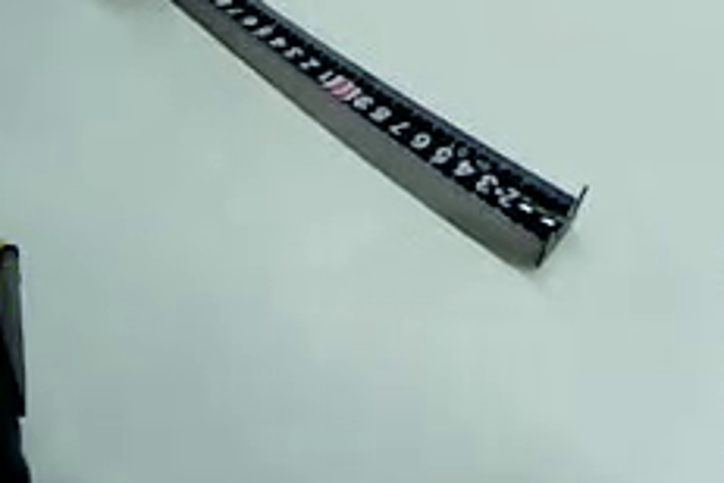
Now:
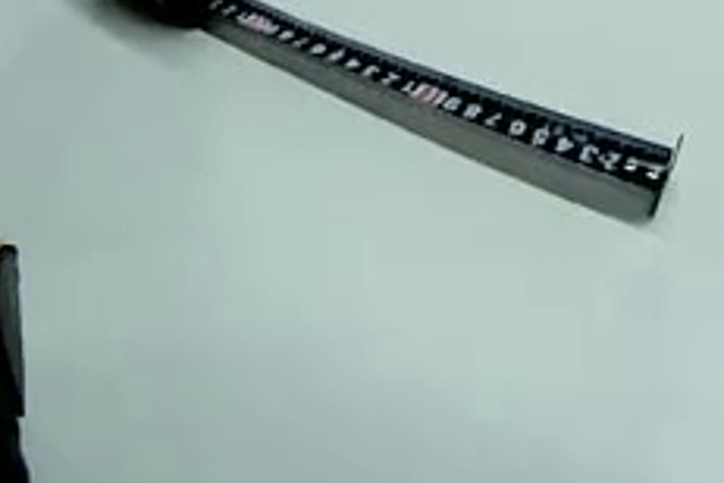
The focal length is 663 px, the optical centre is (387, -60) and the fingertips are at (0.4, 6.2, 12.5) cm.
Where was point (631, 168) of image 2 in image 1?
[526, 210]
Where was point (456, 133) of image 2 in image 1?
[360, 134]
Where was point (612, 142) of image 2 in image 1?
[514, 177]
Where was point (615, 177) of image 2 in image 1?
[507, 215]
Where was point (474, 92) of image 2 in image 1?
[388, 95]
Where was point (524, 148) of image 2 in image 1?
[422, 165]
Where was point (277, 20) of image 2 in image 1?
out of view
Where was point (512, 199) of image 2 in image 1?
[405, 215]
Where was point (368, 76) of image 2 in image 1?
[289, 58]
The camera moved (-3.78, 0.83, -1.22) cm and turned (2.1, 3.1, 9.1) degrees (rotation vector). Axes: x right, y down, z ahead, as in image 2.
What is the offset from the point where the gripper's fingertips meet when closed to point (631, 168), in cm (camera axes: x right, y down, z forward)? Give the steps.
In image 1: (526, 210)
Lens distortion: too large to triangulate
Depth by eye ≈ 21.6 cm
Right of the camera ≈ 8.7 cm
Down from the camera ≈ 8.2 cm
From the fingertips = (right, down, depth) − fingertips = (8.7, 8.2, 21.6) − (0.4, 6.2, 12.5) = (8.3, 2.0, 9.1) cm
Between the fingers? no
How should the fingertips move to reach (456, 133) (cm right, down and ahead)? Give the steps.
In image 1: (360, 134)
Lens distortion: small
Without the rotation = (360, 134) rotated by (-2.1, -3.1, -9.1) degrees = (357, 166)
Parallax in x = 357 − 456 = -99 px
Pixels from centre = 357 − 387 = -30 px
Depth = (focal length × move right − pixels from centre × move ahead) / parallax = (663 × (-3.78) − (-30) × (-1.22)) / (-99) = (-2506.14 − 36.6) / (-99) = -2542.74 / (-99) = 25.7 cm
Right of the camera ≈ 2.8 cm
Down from the camera ≈ 7.8 cm
From the fingertips = (right, down, depth) − fingertips = (2.8, 7.8, 25.7) − (0.4, 6.2, 12.5) = (2.4, 1.6, 13.2) cm
Between the fingers? no
